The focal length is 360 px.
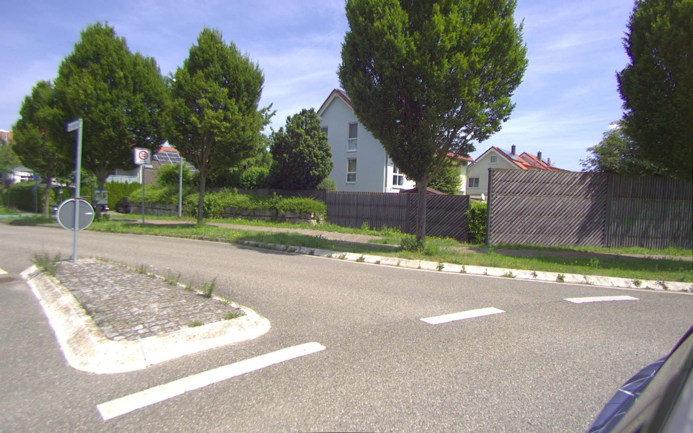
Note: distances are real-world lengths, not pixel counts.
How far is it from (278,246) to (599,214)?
12514mm

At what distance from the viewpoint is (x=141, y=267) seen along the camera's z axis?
24.6ft

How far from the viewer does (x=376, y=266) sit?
8.41m

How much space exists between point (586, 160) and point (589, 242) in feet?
10.8

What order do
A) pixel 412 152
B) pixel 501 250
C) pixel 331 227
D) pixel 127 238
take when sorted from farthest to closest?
pixel 331 227 > pixel 127 238 > pixel 501 250 > pixel 412 152

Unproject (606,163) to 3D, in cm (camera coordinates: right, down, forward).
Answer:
(1023, -180, 1387)

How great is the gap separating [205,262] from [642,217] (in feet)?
53.5

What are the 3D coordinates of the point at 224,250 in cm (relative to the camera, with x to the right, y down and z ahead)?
(-340, 105, 1037)

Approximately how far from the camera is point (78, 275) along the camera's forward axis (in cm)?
580

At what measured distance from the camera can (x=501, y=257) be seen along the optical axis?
9.35m

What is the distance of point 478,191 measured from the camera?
144ft

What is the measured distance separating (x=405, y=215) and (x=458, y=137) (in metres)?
9.23

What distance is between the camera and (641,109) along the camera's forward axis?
10.3m

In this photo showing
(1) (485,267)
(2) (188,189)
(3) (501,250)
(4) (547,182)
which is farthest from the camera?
(2) (188,189)

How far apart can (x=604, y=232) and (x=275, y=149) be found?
53.9 feet

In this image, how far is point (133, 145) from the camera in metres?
18.5

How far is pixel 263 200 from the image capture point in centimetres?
2091

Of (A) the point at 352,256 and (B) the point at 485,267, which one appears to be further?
(A) the point at 352,256

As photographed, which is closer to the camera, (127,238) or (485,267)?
(485,267)

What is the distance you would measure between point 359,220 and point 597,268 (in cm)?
1240

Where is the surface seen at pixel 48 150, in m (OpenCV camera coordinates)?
(-17.90, -3.65, 21.89)

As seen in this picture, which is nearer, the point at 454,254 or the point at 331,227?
the point at 454,254

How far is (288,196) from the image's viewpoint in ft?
68.9
